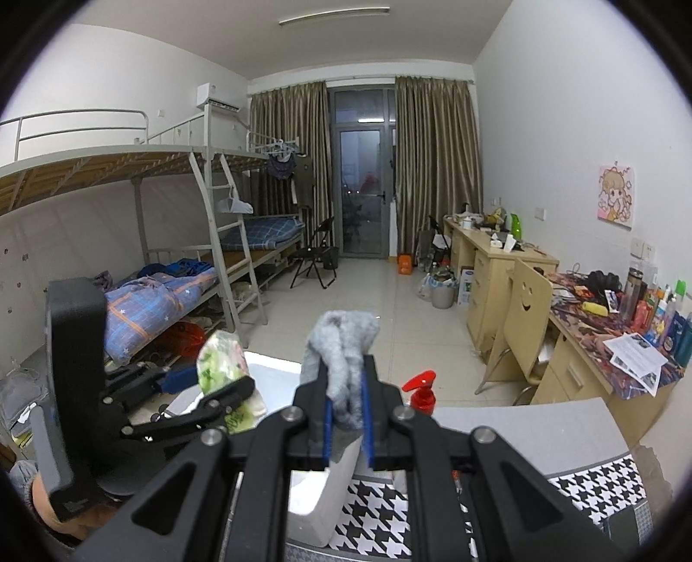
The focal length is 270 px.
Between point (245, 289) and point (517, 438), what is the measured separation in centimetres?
227.6

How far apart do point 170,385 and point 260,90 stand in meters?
4.36

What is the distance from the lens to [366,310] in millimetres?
2375

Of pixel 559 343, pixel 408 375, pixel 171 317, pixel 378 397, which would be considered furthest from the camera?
pixel 408 375

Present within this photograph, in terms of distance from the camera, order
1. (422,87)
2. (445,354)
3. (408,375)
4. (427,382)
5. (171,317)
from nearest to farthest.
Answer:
(427,382)
(171,317)
(408,375)
(445,354)
(422,87)

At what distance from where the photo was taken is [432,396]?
9.45 inches

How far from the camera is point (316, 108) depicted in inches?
115.93

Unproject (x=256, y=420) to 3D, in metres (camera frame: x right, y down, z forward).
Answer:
(-0.068, 0.094, 0.174)

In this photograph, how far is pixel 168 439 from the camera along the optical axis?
0.10 meters

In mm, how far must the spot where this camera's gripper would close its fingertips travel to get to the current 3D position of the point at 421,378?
127

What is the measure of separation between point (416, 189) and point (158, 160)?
2.92m

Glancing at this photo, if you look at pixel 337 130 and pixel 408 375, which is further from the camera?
pixel 337 130

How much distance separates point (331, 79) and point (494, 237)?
3.09 metres

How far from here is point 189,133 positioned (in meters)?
2.15

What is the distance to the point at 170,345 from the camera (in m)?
1.52

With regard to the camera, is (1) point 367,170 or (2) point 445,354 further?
(1) point 367,170

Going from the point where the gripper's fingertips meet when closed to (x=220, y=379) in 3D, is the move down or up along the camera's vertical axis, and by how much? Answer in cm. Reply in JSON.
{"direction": "down", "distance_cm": 2.5}

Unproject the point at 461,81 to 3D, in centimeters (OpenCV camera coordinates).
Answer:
(153.4, -284.4, 243.0)

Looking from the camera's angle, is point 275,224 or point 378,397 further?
point 275,224

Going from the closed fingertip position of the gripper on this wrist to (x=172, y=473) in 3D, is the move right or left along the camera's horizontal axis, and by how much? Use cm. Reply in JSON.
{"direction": "left", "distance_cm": 4.8}

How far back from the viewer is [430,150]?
2925 mm

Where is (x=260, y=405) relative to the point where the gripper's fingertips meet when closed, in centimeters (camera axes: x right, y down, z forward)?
(-6.7, 4.9, 5.5)

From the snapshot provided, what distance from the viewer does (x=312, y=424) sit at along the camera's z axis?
0.245 ft

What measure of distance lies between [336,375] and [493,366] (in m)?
1.43

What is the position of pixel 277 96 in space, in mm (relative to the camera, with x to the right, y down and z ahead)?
(-1011, -2889, 2965)

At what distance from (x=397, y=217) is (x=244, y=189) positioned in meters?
2.21

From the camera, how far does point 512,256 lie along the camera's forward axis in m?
1.40
